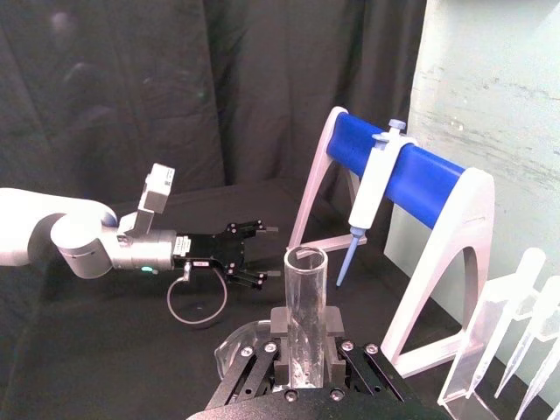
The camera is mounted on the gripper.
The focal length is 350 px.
<question>Give the depth of the point at (222,280) relative to the camera. A rough figure will do.</question>
<answer>505 mm</answer>
<question>From this vantage point, how far off is the point at (350,87)? A rough figure will do.</question>
<answer>869 mm</answer>
<question>What's the z-distance of the point at (424,145) from the camera? A rough figure will do.</question>
<answer>882 mm</answer>
